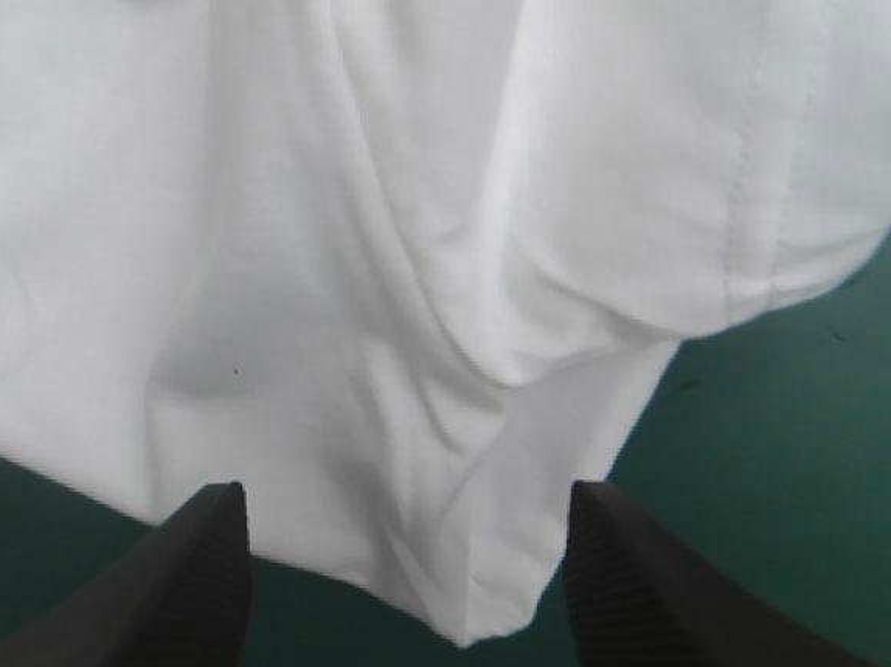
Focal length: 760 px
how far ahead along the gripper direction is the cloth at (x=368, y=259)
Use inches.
Around 0.6 inches forward.
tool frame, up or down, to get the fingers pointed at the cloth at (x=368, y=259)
Move up.
